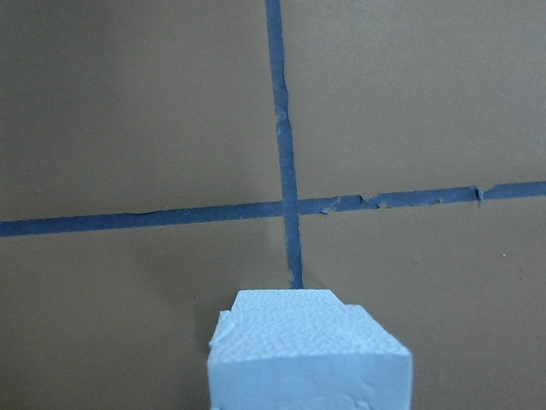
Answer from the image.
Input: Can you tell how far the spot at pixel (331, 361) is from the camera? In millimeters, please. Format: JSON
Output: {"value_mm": 136}
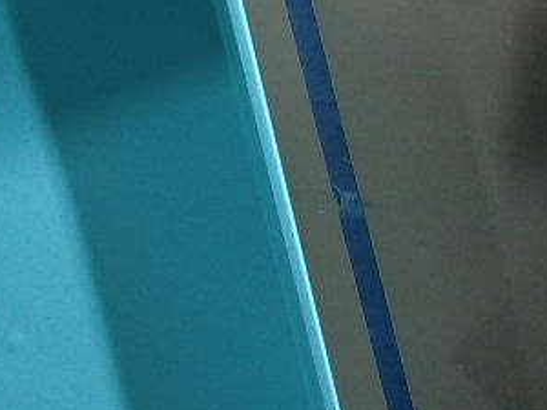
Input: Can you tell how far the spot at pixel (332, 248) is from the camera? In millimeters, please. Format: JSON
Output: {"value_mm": 336}
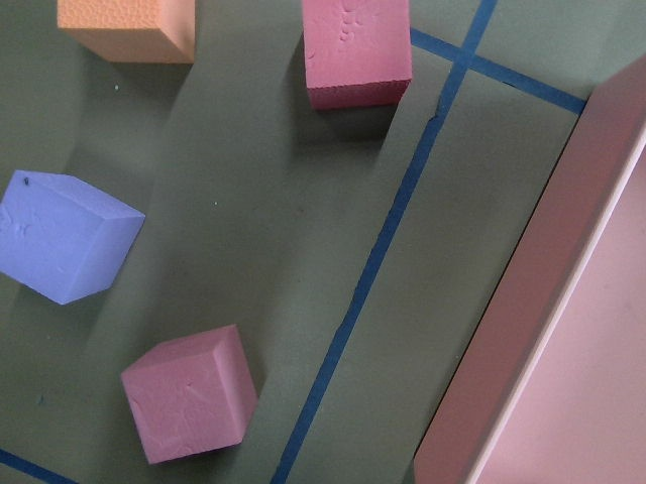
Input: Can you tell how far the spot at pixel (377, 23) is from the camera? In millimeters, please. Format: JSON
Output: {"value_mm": 260}
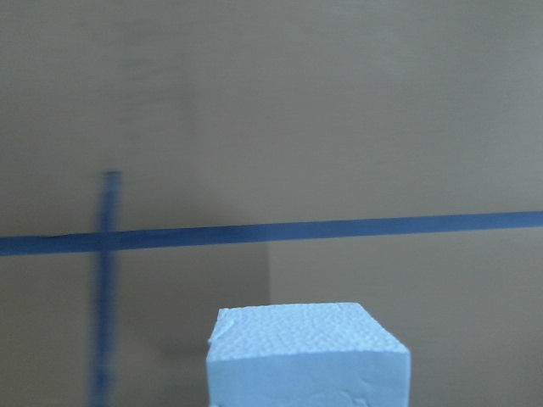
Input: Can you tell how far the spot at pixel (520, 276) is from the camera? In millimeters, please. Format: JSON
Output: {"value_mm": 241}
